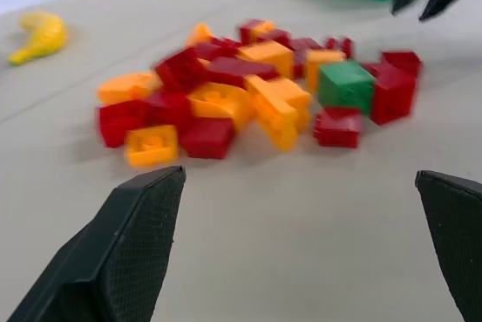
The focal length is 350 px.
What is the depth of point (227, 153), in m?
0.250
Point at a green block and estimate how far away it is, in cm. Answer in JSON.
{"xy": [345, 84], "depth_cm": 25.0}
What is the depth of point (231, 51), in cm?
32.8
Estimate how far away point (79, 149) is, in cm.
26.8
